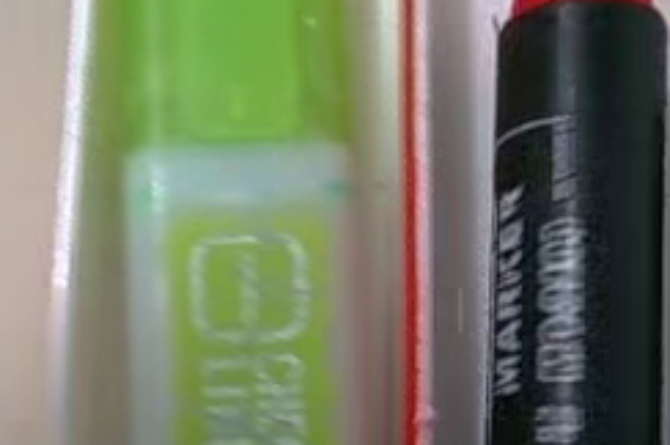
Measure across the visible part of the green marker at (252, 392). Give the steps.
Real size ≈ 2.4 cm
Opposite edges: (133, 397), (350, 388)
Size in the image = √((350 − 133)² + (397 − 388)²) = 217 px
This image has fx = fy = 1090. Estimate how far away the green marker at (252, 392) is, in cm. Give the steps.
Distance from the camera = focal length × real size / size in the image = 1090 × 2.4 / 217 = 12.1 cm
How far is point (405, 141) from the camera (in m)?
0.137
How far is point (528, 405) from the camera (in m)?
0.120
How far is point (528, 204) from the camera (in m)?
0.124
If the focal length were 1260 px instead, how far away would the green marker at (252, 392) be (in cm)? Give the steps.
Distance from the camera = focal length × real size / size in the image = 1260 × 2.4 / 217 = 13.9 cm
